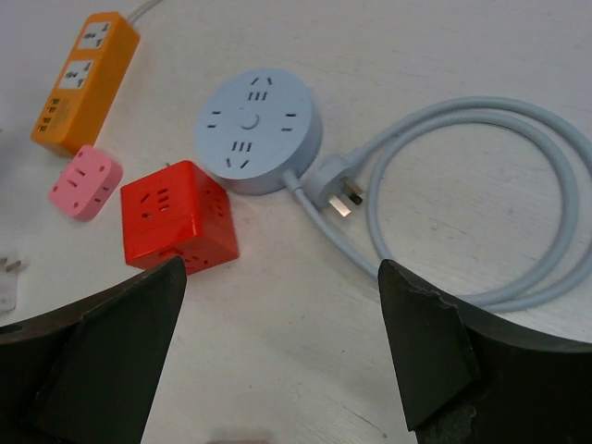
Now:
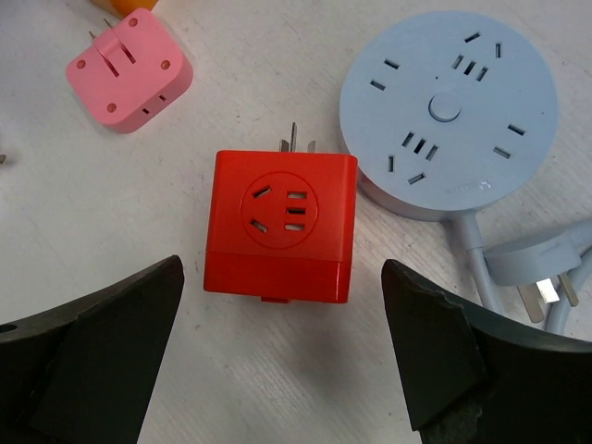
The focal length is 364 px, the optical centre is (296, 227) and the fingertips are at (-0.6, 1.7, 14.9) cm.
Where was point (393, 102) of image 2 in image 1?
[221, 130]
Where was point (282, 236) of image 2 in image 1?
[159, 215]
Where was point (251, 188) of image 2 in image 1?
[139, 199]
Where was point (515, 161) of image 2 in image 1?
[295, 130]
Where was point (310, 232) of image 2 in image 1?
[172, 206]
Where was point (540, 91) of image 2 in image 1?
[297, 90]
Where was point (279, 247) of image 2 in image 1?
[158, 221]
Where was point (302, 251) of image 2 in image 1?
[170, 217]
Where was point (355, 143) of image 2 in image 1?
[207, 161]
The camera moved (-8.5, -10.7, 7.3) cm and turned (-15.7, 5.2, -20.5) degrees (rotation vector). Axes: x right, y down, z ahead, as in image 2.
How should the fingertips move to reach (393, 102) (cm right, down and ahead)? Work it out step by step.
In image 1: (221, 130)
Lens distortion: small
Without the rotation = (221, 130) rotated by (15.7, -5.2, 20.5) degrees = (239, -21)
Disparity in x = 239 − 393 = -154 px
Pixels from centre = 239 − 296 = -57 px
Depth = (focal length × move right − pixels from centre × move ahead) ÷ disparity = (364 × (-8.5) − (-57) × 7.3) ÷ (-154) = (-3094 − (-416.1)) ÷ (-154) = -2677.9 ÷ (-154) = 17.4 cm
Right of the camera = (x − centre x) × depth ÷ focal length = (393 − 296) × 17.4 ÷ 364 = 4.6 cm
Down from the camera = (y − centre y) × depth ÷ focal length = (102 − 227) × 17.4 ÷ 364 = -6.0 cm
From the fingertips = (right, down, depth) − fingertips = (4.6, -6.0, 17.4) − (-0.6, 1.7, 14.9) = (5.2, -7.7, 2.5) cm
Between the fingers? no
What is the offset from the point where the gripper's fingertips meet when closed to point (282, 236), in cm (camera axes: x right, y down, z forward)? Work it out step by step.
In image 1: (159, 215)
Lens distortion: small
Without the rotation = (159, 215) rotated by (15.7, -5.2, 20.5) degrees = (143, 51)
Disparity in y = 51 − 236 = -185 px
Pixels from centre = 51 − 227 = -176 px
Depth = (focal length × move down − pixels from centre × move ahead) ÷ disparity = (364 × (-10.7) − (-176) × 7.3) ÷ (-185) = (-3894.8 − (-1284.8)) ÷ (-185) = -2610 ÷ (-185) = 14.1 cm
Right of the camera = (x − centre x) × depth ÷ focal length = (282 − 296) × 14.1 ÷ 364 = -0.5 cm
Down from the camera = (y − centre y) × depth ÷ focal length = (236 − 227) × 14.1 ÷ 364 = 0.3 cm
From the fingertips = (right, down, depth) − fingertips = (-0.5, 0.3, 14.1) − (-0.6, 1.7, 14.9) = (0.1, -1.4, -0.8) cm
Between the fingers? maybe
